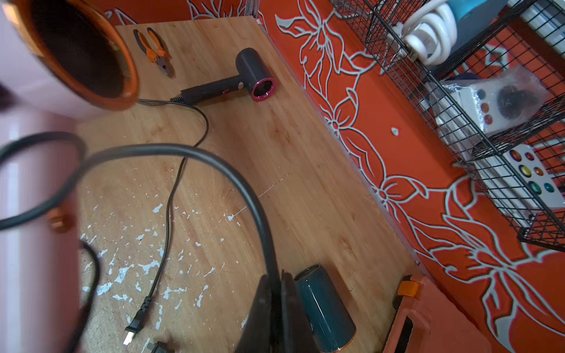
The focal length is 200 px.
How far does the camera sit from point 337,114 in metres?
0.59

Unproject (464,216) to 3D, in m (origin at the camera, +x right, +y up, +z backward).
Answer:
(0.398, -0.089, -0.418)

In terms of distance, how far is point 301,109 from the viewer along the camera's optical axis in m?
0.60

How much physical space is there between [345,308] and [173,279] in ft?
1.01

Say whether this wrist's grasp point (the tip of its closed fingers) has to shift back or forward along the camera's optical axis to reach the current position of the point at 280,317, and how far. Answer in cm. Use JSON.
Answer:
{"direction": "back", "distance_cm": 1.7}

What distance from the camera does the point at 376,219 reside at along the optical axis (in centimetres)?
52.0

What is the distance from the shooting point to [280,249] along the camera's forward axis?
0.42m

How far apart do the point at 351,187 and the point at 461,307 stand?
0.38 m

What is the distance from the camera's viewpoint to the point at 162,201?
1.286ft

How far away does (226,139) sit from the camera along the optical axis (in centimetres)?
48.6

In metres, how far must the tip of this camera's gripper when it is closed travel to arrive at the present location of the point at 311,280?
0.29

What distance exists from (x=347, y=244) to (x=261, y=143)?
311mm

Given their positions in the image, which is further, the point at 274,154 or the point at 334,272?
the point at 274,154

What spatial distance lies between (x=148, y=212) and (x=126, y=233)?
0.151 feet

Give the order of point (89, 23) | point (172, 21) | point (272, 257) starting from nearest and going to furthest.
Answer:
point (272, 257) → point (89, 23) → point (172, 21)

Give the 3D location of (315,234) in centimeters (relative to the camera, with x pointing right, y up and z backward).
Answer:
(8.9, -13.5, -45.6)

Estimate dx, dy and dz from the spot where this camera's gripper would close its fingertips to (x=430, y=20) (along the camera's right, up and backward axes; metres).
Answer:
(0.155, 0.193, -0.104)

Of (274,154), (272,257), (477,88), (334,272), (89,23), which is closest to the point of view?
(272,257)

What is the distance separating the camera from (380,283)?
1.494 ft

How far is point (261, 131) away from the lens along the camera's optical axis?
52.4 cm

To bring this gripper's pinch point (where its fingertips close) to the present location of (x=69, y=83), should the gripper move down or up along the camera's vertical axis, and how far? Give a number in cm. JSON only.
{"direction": "up", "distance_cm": 9.9}

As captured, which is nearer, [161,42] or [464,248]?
[464,248]

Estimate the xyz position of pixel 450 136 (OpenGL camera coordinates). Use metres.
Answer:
(0.230, 0.043, -0.261)

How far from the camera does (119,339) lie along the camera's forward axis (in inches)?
11.86

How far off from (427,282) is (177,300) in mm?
506

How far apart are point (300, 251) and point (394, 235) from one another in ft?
0.89

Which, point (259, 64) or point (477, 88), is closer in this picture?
point (477, 88)
